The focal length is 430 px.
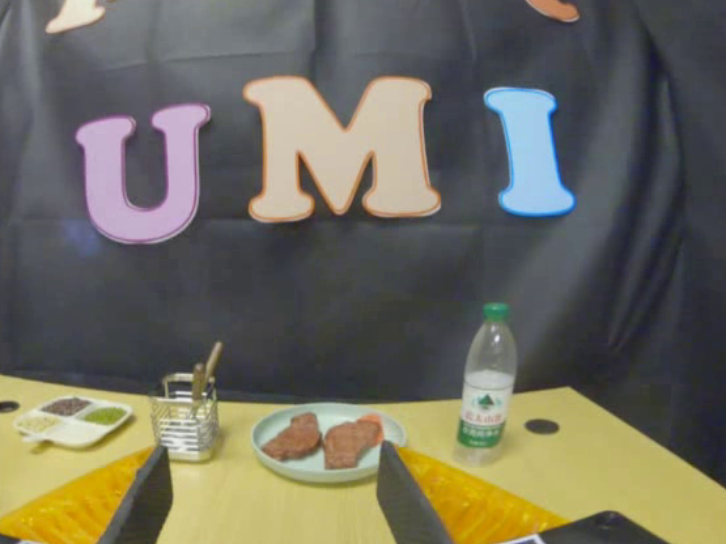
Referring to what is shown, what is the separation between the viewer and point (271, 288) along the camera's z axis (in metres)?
0.833

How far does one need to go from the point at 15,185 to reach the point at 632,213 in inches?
56.59

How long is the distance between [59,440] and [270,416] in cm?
31.9

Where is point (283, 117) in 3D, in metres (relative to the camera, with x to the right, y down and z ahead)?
(-0.152, -0.365, 0.815)

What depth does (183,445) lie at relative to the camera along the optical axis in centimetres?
47.7

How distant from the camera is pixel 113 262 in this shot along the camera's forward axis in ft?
2.633

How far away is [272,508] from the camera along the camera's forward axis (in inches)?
15.63

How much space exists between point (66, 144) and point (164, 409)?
761mm

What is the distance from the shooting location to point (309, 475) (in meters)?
0.441

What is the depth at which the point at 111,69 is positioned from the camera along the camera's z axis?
2.566ft

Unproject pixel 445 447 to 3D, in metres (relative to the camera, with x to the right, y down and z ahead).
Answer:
(0.127, 0.284, 0.561)

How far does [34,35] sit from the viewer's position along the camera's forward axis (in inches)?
29.37

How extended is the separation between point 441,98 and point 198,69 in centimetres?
53.4

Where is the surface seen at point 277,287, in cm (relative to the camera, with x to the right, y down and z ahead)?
(-16.7, 3.4, 83.4)

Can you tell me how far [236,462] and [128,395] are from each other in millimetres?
323

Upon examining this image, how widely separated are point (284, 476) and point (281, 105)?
77.2 centimetres

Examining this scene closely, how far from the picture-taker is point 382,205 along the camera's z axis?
0.839 m

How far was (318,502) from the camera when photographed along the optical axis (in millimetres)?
414
